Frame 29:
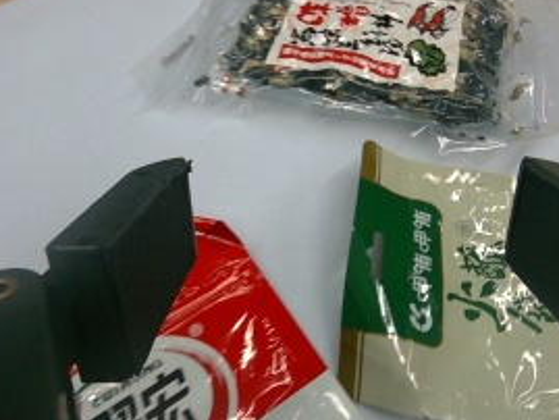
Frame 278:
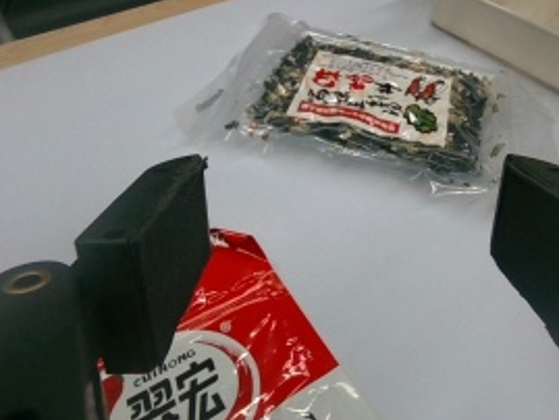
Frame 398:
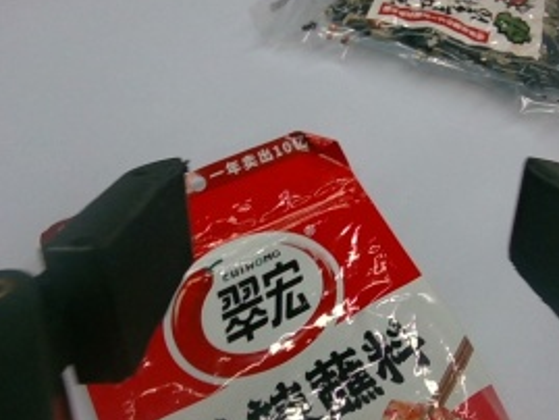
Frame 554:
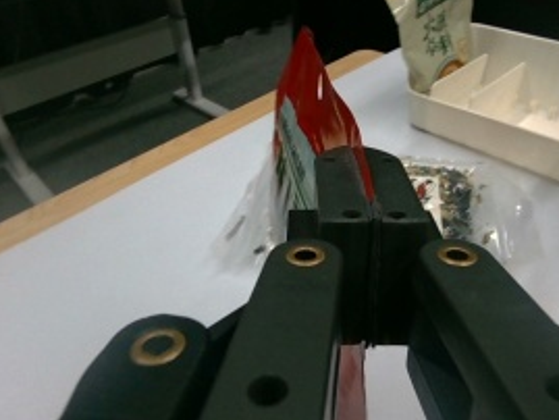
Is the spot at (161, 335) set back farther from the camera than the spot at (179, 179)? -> No.
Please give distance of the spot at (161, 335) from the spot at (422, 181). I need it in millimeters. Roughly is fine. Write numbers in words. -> Four hundred six millimetres.
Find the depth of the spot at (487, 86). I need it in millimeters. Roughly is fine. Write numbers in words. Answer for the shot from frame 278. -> Three hundred seventy-five millimetres.
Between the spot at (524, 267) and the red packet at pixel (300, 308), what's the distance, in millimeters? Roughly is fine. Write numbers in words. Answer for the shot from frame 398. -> One hundred thirty-two millimetres.
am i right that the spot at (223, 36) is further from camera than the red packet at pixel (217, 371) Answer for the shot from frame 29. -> Yes.
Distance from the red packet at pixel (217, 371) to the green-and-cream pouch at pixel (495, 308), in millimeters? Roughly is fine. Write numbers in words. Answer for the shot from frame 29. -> One hundred thirty millimetres.
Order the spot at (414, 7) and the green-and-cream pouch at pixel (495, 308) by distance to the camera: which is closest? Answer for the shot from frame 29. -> The green-and-cream pouch at pixel (495, 308).
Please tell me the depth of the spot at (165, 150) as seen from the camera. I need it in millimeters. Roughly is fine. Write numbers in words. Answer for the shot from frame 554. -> Five hundred sixty-seven millimetres.
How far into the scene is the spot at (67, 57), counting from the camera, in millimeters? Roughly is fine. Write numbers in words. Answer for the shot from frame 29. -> Three hundred twenty-five millimetres.
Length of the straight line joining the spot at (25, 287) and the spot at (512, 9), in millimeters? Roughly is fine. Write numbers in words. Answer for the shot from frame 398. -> Three hundred fifty-one millimetres.
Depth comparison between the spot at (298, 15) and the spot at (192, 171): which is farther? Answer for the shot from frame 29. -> The spot at (298, 15).
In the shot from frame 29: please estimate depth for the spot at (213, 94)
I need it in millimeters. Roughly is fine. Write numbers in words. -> Two hundred eighty-three millimetres.
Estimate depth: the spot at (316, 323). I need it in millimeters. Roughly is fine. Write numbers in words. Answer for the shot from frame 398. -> Two hundred ten millimetres.
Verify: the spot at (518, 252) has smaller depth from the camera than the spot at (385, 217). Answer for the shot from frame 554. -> No.
